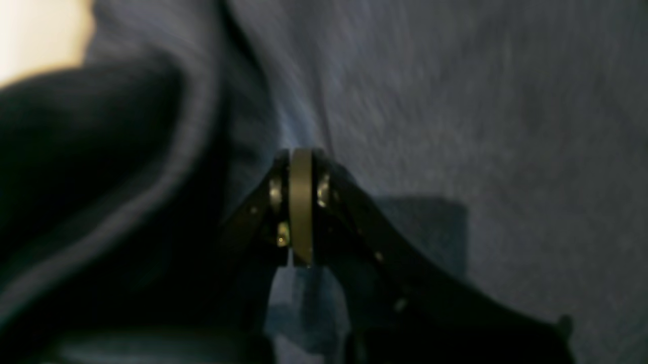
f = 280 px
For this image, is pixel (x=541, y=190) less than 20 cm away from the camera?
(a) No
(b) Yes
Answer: (b) Yes
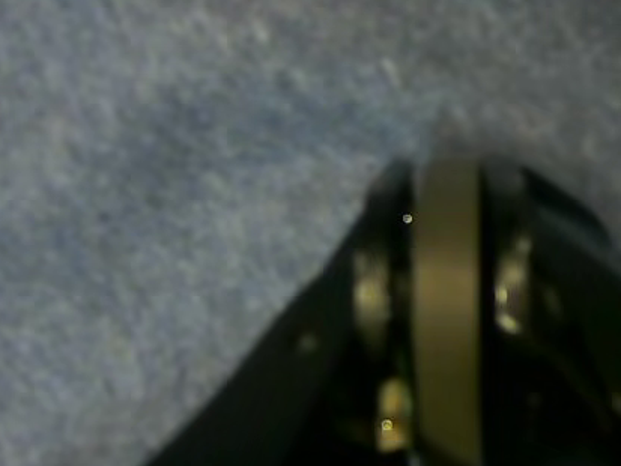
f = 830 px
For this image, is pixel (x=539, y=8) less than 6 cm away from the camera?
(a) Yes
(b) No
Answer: (b) No
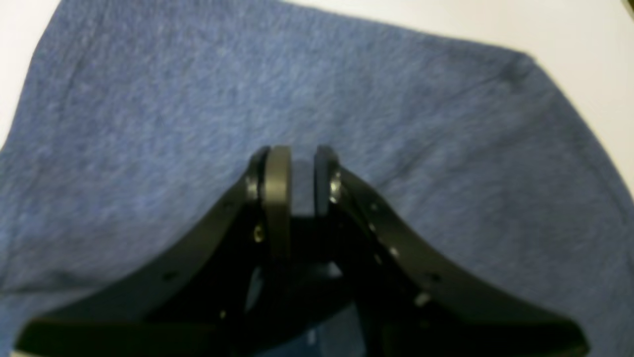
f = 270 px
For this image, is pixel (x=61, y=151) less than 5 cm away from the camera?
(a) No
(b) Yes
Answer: (a) No
